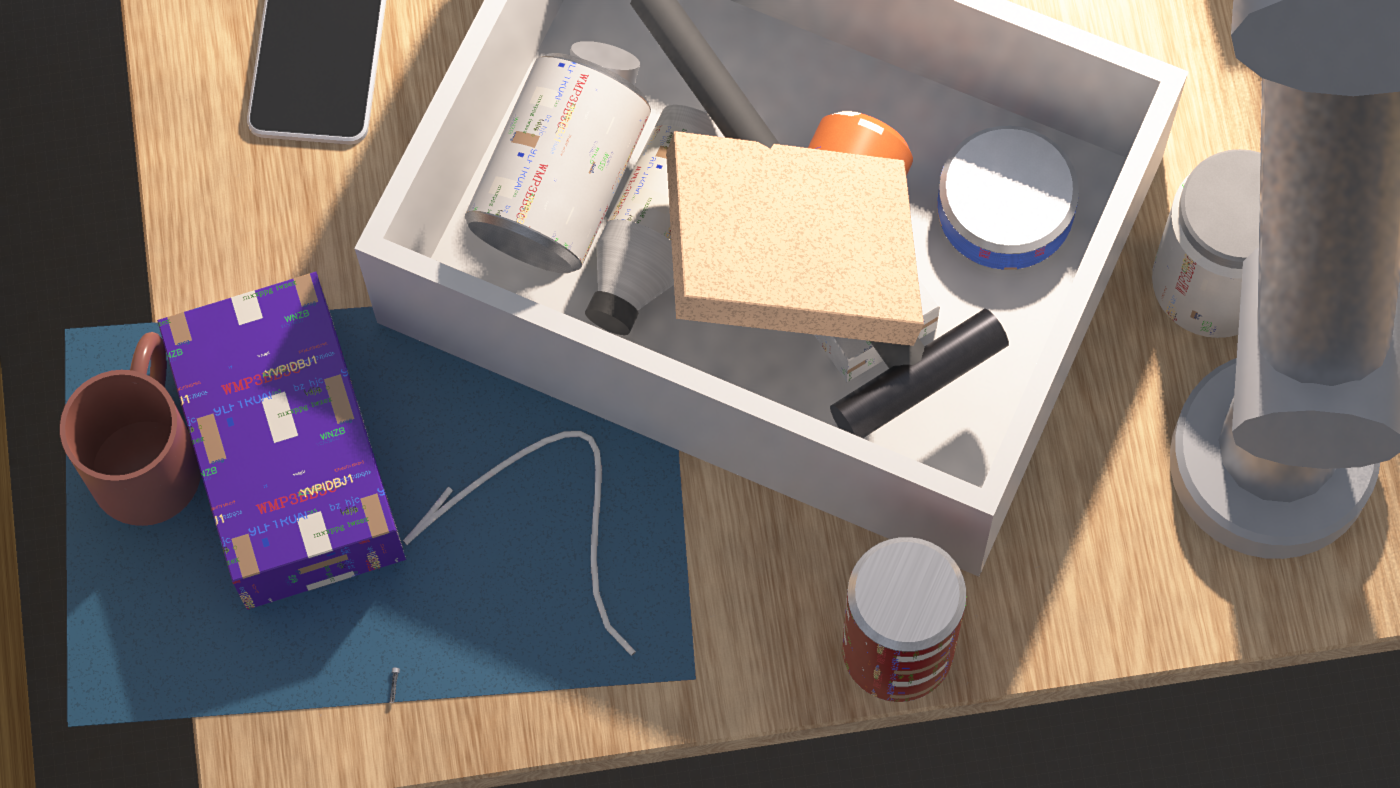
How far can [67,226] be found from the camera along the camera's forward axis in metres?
2.687

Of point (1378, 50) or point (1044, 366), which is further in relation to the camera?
point (1044, 366)

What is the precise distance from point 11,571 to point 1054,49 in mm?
1064

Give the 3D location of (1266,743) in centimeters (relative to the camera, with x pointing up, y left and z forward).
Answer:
(-27.6, -44.7, 252.1)

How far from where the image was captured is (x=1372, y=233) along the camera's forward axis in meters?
1.514

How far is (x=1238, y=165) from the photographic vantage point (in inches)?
73.17

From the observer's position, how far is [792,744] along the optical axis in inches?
99.48

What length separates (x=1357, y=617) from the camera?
6.208 ft

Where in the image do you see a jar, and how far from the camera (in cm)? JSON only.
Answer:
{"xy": [1209, 243], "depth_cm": 184.2}

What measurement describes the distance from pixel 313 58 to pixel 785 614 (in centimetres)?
46.8

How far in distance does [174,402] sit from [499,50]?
0.292 meters

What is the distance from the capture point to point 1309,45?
1296 mm

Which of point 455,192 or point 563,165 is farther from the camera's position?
point 455,192

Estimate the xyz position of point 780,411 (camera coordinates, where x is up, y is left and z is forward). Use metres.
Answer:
(-0.010, -0.046, 1.813)

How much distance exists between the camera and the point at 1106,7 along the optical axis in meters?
2.030

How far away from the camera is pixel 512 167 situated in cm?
182.6

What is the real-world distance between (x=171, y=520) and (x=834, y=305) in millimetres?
424

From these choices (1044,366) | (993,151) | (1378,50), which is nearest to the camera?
(1378,50)
